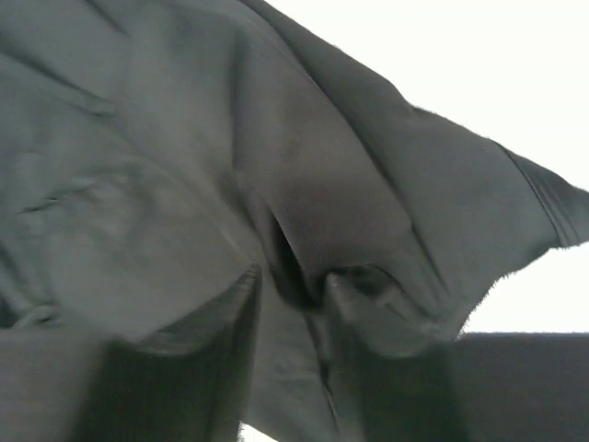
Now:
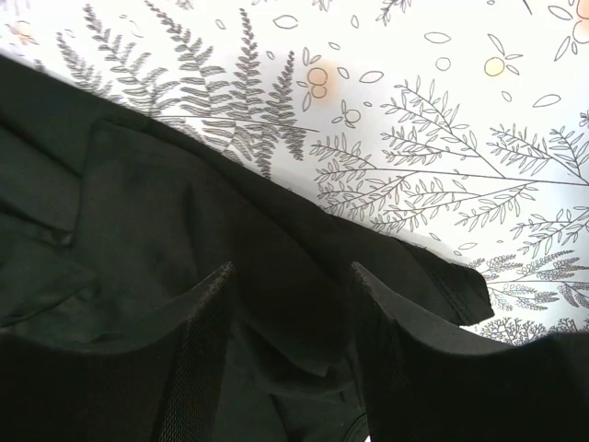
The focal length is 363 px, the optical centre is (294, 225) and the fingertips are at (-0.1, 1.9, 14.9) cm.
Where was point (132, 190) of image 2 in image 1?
[179, 43]
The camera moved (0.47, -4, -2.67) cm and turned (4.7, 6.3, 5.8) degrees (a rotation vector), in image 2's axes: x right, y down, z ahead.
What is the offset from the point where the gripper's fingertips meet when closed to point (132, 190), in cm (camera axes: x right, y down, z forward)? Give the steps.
Same point in image 1: (179, 43)
Lens distortion: small
With the camera's turn undone = (179, 43) rotated by (-4.7, -6.3, -5.8) degrees = (122, 86)
Parallax in y = 86 - 190 = -104 px
Pixels from centre = 86 - 225 = -139 px
Depth = (focal length * move down - pixels from centre * move ahead) / parallax = (363 * (-4) - (-139) * (-2.67)) / (-104) = (-1452 - 371.13) / (-104) = -1823.13 / (-104) = 17.5 cm
Right of the camera = (x - centre x) * depth / focal length = (132 - 294) * 17.5 / 363 = -7.8 cm
Down from the camera = (y - centre y) * depth / focal length = (190 - 225) * 17.5 / 363 = -1.7 cm
Offset = (right, down, depth) - fingertips = (-7.8, -1.7, 17.5) - (-0.1, 1.9, 14.9) = (-7.7, -3.6, 2.6) cm
Would the fingertips close on that exact spot? no
